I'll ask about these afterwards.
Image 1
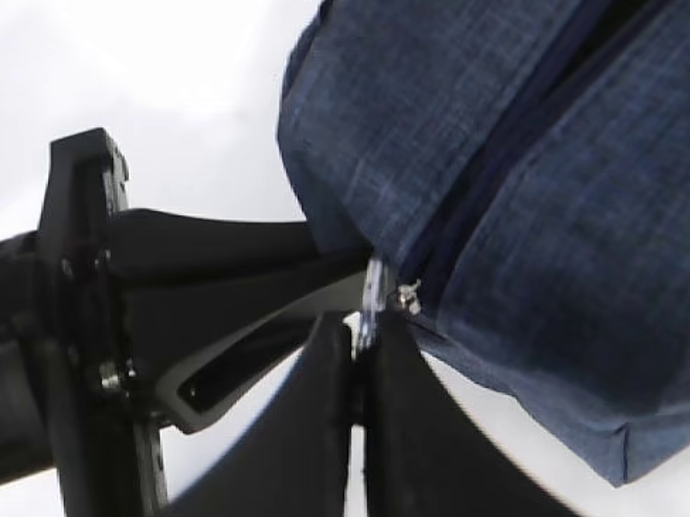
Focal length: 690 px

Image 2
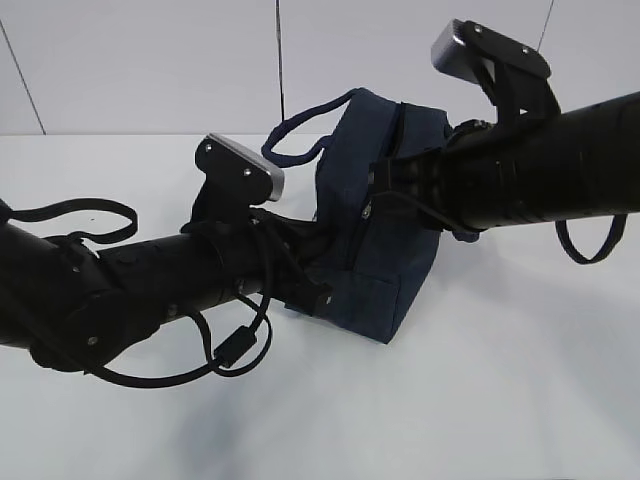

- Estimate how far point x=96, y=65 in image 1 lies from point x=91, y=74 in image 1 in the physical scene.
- roughly 0.8 centimetres
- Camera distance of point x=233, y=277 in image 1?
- It's roughly 17.7 centimetres from the lens.
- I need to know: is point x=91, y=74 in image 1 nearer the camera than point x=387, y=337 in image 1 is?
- No.
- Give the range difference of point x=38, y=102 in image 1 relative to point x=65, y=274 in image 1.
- 36.0 centimetres behind.
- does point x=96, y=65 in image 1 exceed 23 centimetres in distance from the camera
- Yes.
